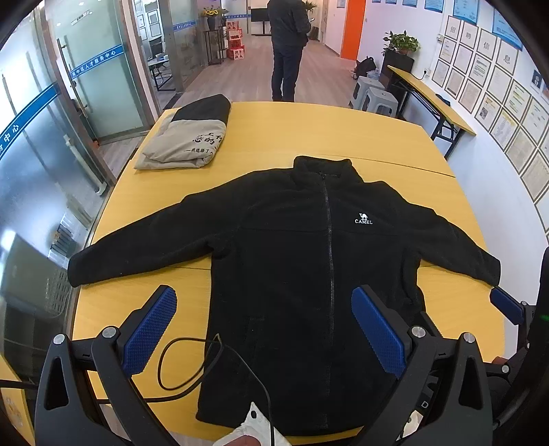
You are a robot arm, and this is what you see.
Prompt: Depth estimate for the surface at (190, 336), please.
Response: 37.2 centimetres

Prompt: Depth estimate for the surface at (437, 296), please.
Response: 39.4 centimetres

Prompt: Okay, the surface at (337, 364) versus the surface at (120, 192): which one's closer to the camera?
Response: The surface at (337, 364)

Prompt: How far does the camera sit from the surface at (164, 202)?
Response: 55.3 centimetres

